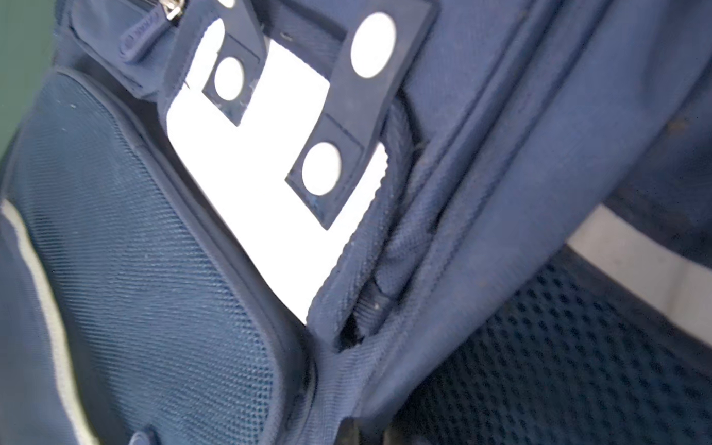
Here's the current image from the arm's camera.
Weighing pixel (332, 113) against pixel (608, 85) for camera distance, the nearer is pixel (608, 85).
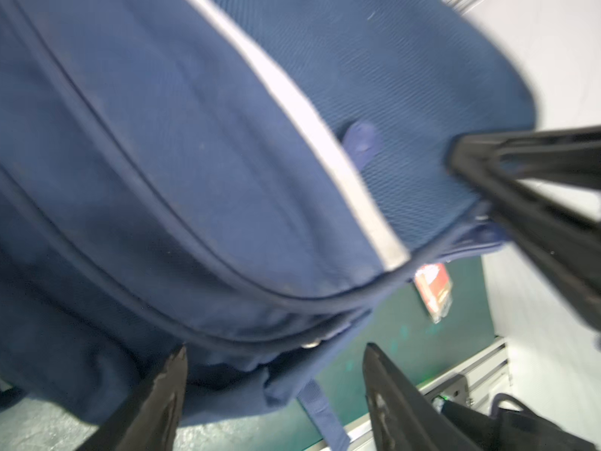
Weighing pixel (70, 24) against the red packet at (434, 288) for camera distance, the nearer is pixel (70, 24).
